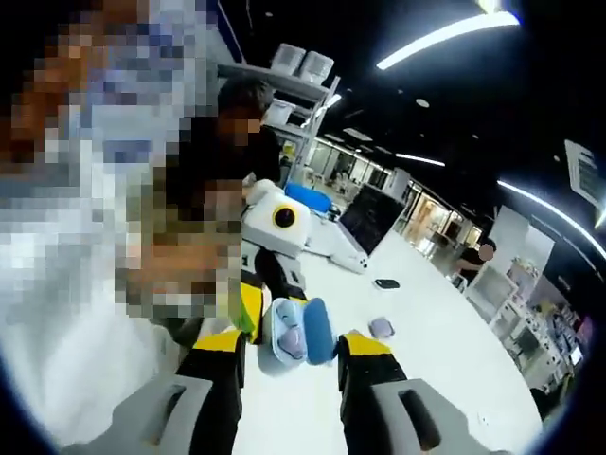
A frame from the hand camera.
**Question:** What's the distance to the open case located at (x=301, y=332) from the camera position?
**Answer:** 114 mm

**Question:** Tell me the distance from the viewpoint to the white table located at (x=445, y=359).
**Answer:** 334 mm

**Question:** When you look at this picture and think about how far things are from the camera, which would you say is nearer, point (x=288, y=266) or the laptop located at (x=365, y=223)?
**Answer:** point (x=288, y=266)

**Question:** Which one is closer to the lens, point (x=379, y=102) or point (x=208, y=330), in this image?
**Answer:** point (x=208, y=330)

**Question:** does point (x=343, y=82) sit closer to the lens than point (x=362, y=112) does
True or false?
**Answer:** true

**Question:** Is it the case that point (x=349, y=77) lies farther from the camera than point (x=268, y=217)? True or false?
**Answer:** true

